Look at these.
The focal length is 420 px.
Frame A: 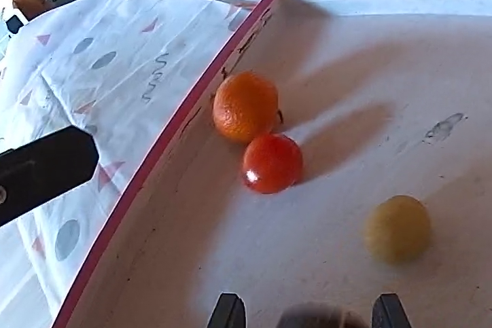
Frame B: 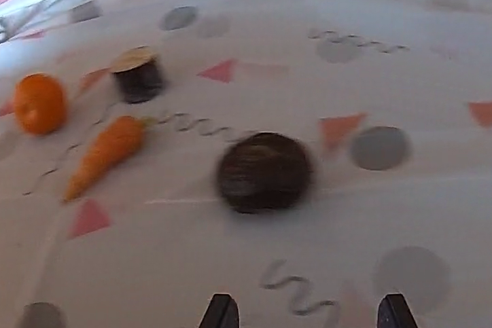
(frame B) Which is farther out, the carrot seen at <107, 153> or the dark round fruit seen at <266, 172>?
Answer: The carrot
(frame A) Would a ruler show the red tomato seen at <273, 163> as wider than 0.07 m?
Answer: No
